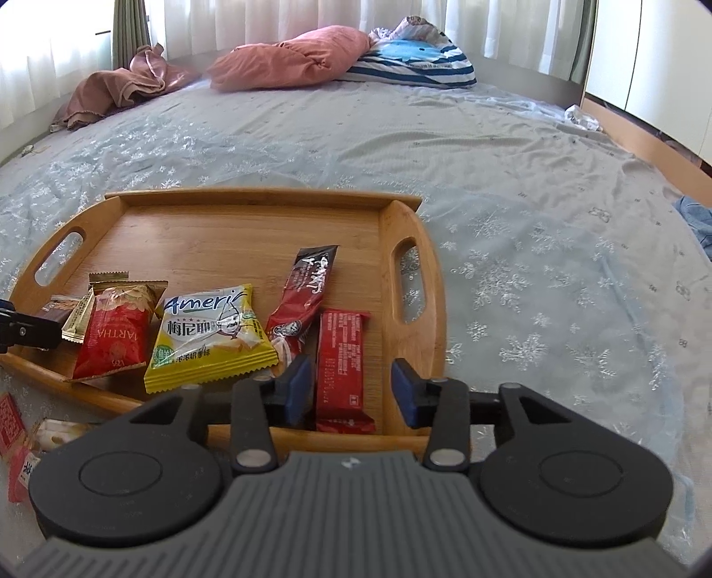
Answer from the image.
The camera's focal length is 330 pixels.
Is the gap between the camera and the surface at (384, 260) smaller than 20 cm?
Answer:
no
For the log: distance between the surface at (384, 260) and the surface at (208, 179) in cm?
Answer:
Straight line: 26.5 cm.
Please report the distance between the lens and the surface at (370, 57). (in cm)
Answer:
I'd say 100.9 cm.
